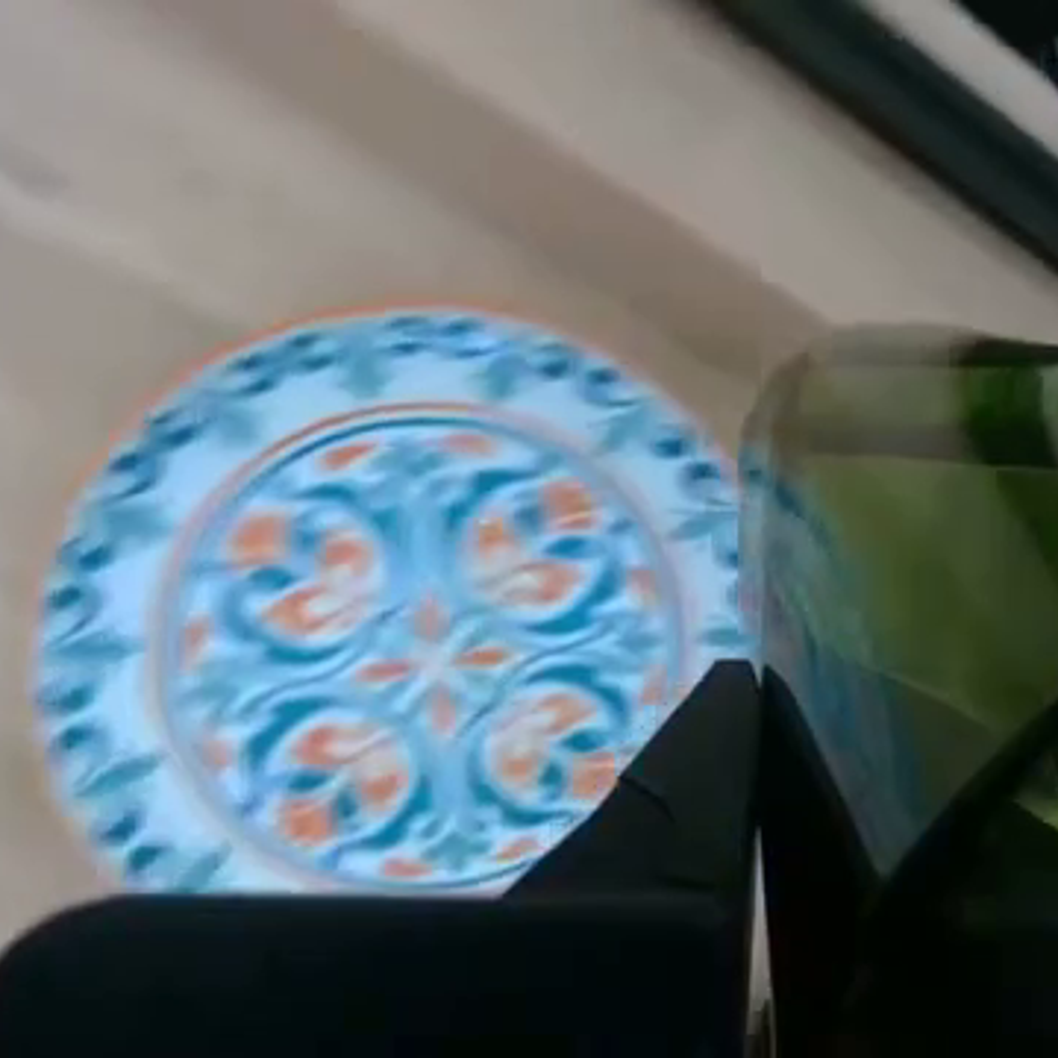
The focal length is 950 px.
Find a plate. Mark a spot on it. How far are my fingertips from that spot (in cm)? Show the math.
Where the fingertips would meet: at (763, 697), depth ≈ 10.9 cm
Plate: at (389, 603), depth ≈ 26.7 cm
Ahead = object depth - fingertip depth = 26.7 - 10.9 = 15.8 cm
Right of the fingertips ≈ -9.0 cm
Down from the fingertips ≈ 0.1 cm
Total distance = √(ahead² + right² + down²) = √(15.8² + (-9.0)² + 0.1²) = 18.2 cm
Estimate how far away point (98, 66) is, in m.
0.228
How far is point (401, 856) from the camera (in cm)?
28.2
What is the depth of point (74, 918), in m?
0.033
